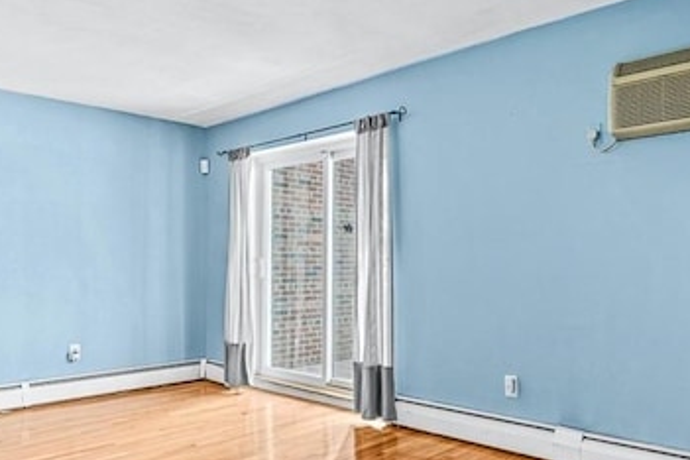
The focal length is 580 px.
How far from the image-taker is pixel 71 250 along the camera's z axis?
197 inches

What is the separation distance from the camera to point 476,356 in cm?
360

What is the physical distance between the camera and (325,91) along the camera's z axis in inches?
186

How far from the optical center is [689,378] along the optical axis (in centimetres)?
275

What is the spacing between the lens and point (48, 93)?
15.8 ft

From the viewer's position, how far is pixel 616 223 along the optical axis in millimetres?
3057

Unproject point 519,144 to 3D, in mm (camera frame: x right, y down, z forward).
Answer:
(1057, -510, 3495)

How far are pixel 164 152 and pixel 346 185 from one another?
6.30 feet

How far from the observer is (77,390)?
4.92 meters

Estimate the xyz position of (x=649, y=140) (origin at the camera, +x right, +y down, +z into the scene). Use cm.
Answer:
(157, -46, 296)

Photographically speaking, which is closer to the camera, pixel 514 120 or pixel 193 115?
pixel 514 120

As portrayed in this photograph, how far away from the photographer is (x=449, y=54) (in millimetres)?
3897

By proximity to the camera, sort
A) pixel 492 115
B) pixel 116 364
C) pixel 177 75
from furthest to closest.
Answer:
1. pixel 116 364
2. pixel 177 75
3. pixel 492 115

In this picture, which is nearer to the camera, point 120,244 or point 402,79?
point 402,79

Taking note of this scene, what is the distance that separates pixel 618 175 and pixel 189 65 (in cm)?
288

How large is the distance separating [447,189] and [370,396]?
5.01ft

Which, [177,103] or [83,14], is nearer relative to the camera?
[83,14]

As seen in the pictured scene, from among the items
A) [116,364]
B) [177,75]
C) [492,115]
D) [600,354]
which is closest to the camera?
[600,354]

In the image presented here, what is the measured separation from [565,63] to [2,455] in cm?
403

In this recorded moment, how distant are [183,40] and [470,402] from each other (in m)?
2.89

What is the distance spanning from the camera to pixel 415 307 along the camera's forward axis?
397 cm

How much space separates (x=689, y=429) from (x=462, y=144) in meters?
2.06

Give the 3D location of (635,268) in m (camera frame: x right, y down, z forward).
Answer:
(1.52, 0.20, 2.97)
